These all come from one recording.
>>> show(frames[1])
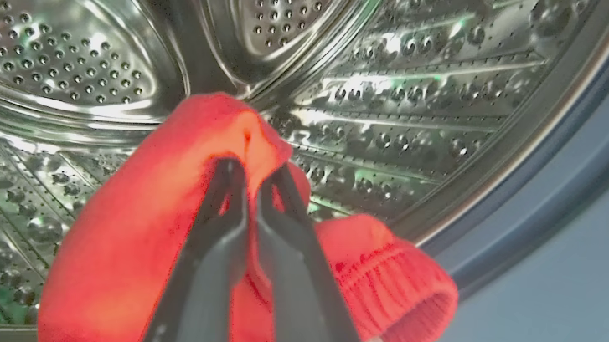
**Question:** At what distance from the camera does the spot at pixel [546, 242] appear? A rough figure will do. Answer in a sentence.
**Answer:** The estimated depth of the spot at pixel [546, 242] from the camera is 7 inches.

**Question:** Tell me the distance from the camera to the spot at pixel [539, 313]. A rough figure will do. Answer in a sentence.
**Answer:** The range from the camera to the spot at pixel [539, 313] is 7 inches.

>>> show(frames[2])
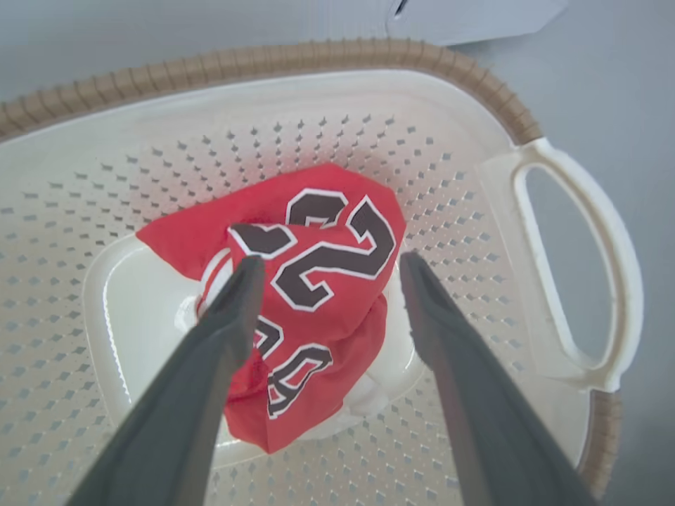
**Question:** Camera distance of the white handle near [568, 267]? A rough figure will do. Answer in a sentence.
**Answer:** The z-distance from the camera to the white handle near [568, 267] is 13 inches.

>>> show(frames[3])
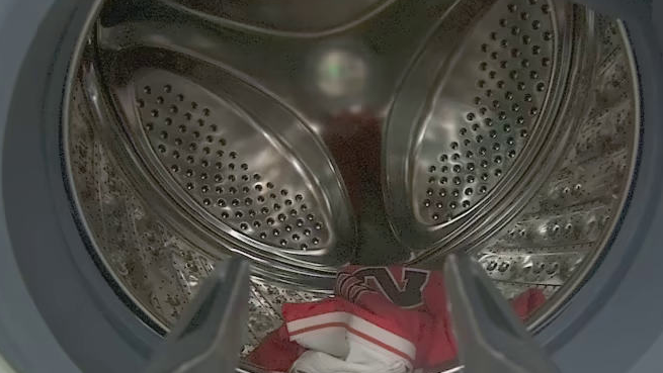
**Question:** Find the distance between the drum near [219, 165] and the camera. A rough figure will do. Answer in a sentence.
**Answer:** The estimated depth of the drum near [219, 165] from the camera is 24 inches.

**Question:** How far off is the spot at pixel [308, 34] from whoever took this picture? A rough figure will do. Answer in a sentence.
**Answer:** By my estimate, the spot at pixel [308, 34] is 21 inches from the camera.

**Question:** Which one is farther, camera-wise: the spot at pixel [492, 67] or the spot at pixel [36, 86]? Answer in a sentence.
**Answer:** Checking the spot at pixel [492, 67] against the spot at pixel [36, 86], the farther from the camera turns out to be the spot at pixel [492, 67].

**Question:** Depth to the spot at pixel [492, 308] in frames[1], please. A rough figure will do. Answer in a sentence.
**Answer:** In camera coordinates, the spot at pixel [492, 308] in frames[1] has a depth of 7 inches.

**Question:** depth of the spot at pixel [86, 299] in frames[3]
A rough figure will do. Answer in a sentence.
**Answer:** In camera coordinates, the spot at pixel [86, 299] in frames[3] has a depth of 10 inches.

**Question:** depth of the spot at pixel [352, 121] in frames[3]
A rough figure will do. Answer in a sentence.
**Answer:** The range from the camera to the spot at pixel [352, 121] in frames[3] is 22 inches.

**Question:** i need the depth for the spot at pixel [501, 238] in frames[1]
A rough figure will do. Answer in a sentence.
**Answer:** The distance from the camera to the spot at pixel [501, 238] in frames[1] is 8 inches.

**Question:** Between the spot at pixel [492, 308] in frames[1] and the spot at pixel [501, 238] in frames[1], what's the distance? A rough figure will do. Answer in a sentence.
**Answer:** In the real scene, the spot at pixel [492, 308] in frames[1] and the spot at pixel [501, 238] in frames[1] are separated by 1 inch, point to point.

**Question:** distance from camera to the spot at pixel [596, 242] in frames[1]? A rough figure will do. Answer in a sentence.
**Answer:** In camera coordinates, the spot at pixel [596, 242] in frames[1] has a depth of 6 inches.

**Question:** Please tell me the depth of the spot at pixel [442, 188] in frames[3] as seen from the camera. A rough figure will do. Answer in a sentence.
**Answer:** The spot at pixel [442, 188] in frames[3] sits 24 inches from the camera.

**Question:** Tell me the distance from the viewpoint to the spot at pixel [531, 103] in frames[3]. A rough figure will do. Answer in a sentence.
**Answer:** The spot at pixel [531, 103] in frames[3] sits 23 inches from the camera.

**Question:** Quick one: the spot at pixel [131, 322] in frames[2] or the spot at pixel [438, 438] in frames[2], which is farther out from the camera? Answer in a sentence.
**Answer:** Of the spot at pixel [438, 438] in frames[2] and the spot at pixel [131, 322] in frames[2], the more remote from the camera is the spot at pixel [131, 322] in frames[2].

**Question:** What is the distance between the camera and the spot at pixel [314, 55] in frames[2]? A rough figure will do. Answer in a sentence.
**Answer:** From where the picture was taken, the spot at pixel [314, 55] in frames[2] is about 6 inches away.

